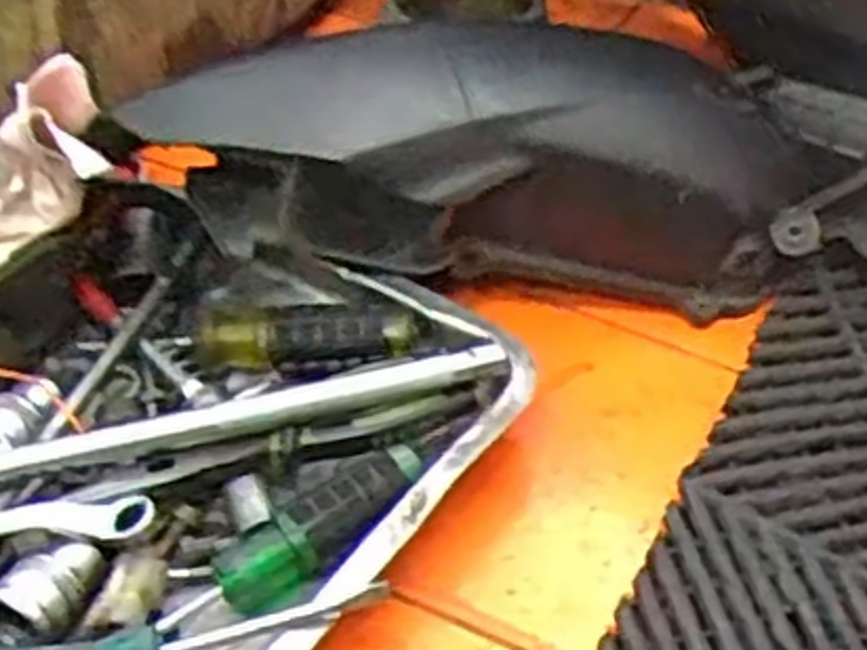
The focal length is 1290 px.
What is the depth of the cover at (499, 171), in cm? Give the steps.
Edge pixels: (144, 94), (796, 198)
True size ≈ 35.3 cm
Apparent size = √((796 - 144)² + (198 - 94)²) = 660 px
Depth = focal length × true size / apparent size = 1290 × 35.3 / 660 = 69.0 cm
